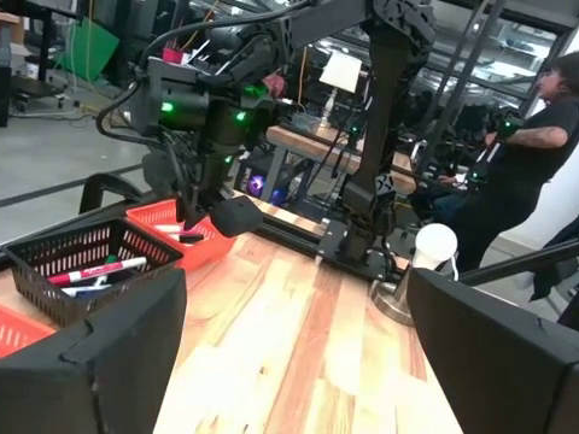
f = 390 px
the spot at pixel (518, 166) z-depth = 1.963 m
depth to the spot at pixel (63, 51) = 4.632 m
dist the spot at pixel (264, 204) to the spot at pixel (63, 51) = 5.049 m
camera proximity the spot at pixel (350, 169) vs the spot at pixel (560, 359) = the spot at pixel (560, 359)
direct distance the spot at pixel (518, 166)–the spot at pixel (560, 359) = 2.196 m
